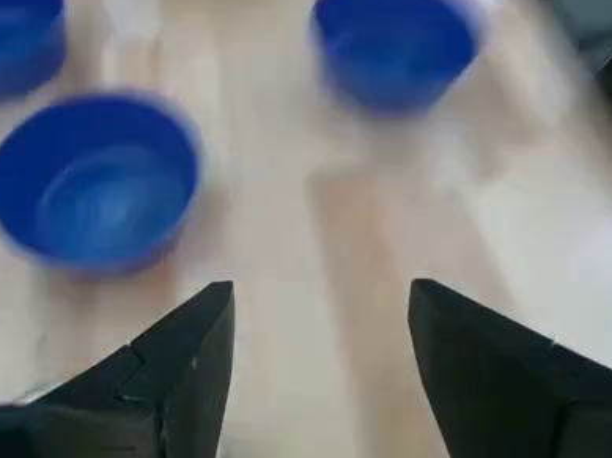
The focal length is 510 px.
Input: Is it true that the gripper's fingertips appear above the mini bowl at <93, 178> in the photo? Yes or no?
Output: no
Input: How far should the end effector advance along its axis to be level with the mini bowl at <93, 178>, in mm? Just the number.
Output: 226
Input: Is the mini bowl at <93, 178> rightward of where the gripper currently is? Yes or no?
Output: no
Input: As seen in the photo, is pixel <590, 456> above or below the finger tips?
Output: below
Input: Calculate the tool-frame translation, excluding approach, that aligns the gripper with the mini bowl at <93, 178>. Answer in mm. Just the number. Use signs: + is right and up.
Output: [-134, -35]
